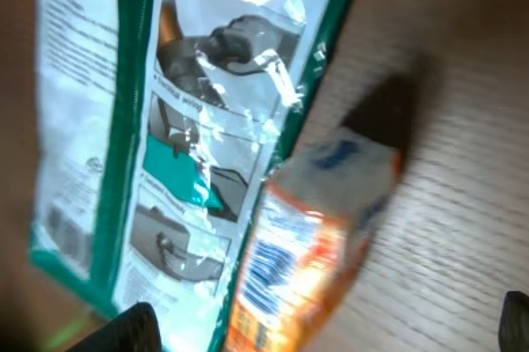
Moving straight at a fixed speed, which of the barcode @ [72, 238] or the package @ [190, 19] would take the camera fewer seconds to touch?
Answer: the package
Cropping away the half of the image with the barcode, which half would be kept, right or left?
Answer: right
Sorting by position in the frame with the lowest in the image listed first, which of the barcode or the package comes first?
Answer: the barcode
Measuring horizontal pixel position from the image's left edge, is the package farther from that edge than the barcode?
Answer: yes
Sweeping right in the camera image, does the gripper travel toward or away from the package?
Answer: away from
